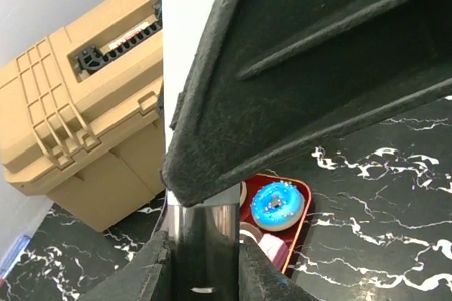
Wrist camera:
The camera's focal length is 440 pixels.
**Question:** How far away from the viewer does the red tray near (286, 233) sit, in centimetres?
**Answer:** 55.2 centimetres

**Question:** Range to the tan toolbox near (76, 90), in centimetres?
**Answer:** 52.0 centimetres

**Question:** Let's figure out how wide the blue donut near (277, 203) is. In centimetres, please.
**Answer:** 6.8 centimetres

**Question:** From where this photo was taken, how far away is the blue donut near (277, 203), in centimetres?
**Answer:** 55.5 centimetres

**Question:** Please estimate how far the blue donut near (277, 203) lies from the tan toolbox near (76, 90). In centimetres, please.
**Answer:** 28.3 centimetres

